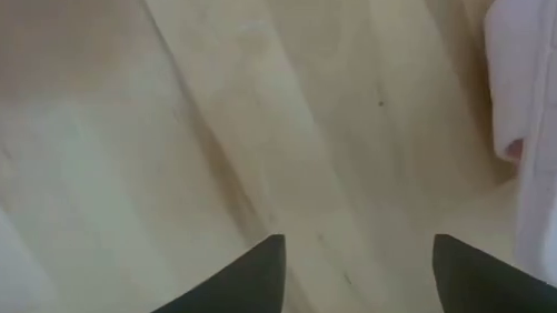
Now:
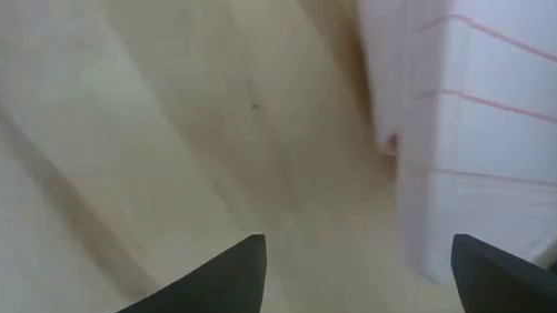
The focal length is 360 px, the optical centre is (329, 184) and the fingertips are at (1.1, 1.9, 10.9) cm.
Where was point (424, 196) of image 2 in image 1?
[548, 196]
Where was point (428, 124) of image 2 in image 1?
out of view
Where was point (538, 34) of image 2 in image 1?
out of view
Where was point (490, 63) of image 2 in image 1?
out of view
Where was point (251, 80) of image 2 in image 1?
[381, 80]
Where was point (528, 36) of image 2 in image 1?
out of view
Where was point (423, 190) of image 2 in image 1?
[549, 190]
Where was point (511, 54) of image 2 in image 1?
out of view
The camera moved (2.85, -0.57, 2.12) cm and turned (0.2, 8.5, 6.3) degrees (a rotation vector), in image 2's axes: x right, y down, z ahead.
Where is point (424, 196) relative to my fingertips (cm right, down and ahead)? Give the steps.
Match in image 1: (548, 196)
Lens distortion: small
Corrected for the turn = (548, 196) rotated by (-0.2, -8.5, -6.3) degrees = (481, 177)
Disparity in x = 481 - 424 = 57 px
Pixels from centre = 481 - 329 = 152 px
Depth = (focal length × move right - pixels from centre × move ahead) / disparity = (360 × 2.85 - 152 × 2.12) / 57 = (1026 - 322.24) / 57 = 703.76 / 57 = 12.3 cm
Right of the camera = (x - centre x) × depth / focal length = (424 - 329) × 12.3 / 360 = 3.2 cm
Down from the camera = (y - centre y) × depth / focal length = (196 - 184) × 12.3 / 360 = 0.4 cm
From the fingertips = (right, down, depth) - fingertips = (3.2, 0.4, 12.3) - (1.1, 1.9, 10.9) = (2.1, -1.5, 1.4) cm
Would closing now pinch that exact spot? no
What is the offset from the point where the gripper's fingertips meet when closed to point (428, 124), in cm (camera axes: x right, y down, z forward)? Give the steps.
Match in image 1: out of view, so can't triangulate
Estimated depth ≈ 11.8 cm
Right of the camera = (x - centre x) × depth / focal length = (428 - 329) × 11.8 / 360 = 3.2 cm
Down from the camera = (y - centre y) × depth / focal length = (124 - 184) × 11.8 / 360 = -2.0 cm
From the fingertips = (right, down, depth) - fingertips = (3.2, -2.0, 11.8) - (1.1, 1.9, 10.9) = (2.1, -3.9, 0.9) cm
Would closing now pinch that exact spot? no
